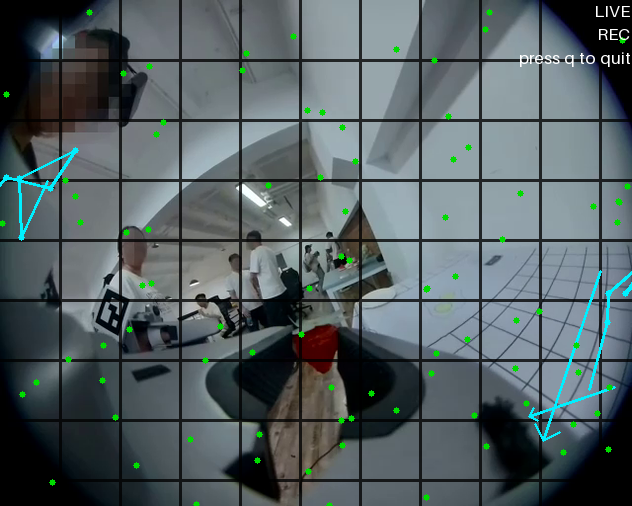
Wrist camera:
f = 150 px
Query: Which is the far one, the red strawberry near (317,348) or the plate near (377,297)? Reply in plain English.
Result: The plate.
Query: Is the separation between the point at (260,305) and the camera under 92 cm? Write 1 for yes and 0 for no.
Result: 0
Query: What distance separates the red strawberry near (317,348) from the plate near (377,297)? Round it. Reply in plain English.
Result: Around 55 cm, point to point.
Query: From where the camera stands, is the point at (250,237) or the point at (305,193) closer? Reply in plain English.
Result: The point at (250,237) is nearer the lens.
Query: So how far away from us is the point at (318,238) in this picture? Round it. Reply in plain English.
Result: Its depth is about 531 cm.
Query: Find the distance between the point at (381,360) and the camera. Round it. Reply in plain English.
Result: 6 cm, roughly.
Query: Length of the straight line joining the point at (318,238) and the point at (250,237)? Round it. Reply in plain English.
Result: About 361 cm apart.
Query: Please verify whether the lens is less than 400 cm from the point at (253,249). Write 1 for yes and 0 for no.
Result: 1
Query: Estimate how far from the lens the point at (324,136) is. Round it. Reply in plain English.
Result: 95 cm or so.
